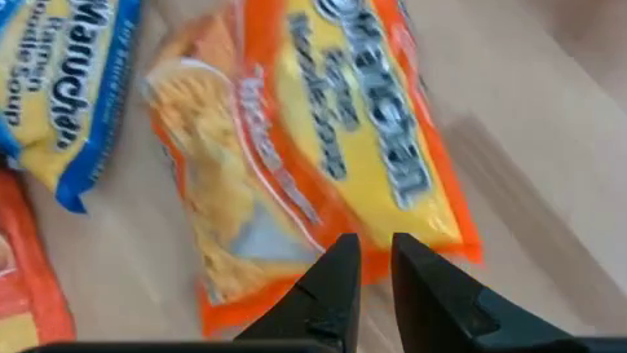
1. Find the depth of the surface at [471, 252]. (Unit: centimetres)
14.1 cm
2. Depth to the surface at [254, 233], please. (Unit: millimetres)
160 mm
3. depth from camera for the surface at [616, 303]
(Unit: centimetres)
14.8 cm
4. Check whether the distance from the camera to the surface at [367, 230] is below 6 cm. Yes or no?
no
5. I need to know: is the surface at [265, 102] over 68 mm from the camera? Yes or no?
yes
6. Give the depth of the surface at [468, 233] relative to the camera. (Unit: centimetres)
13.8 cm
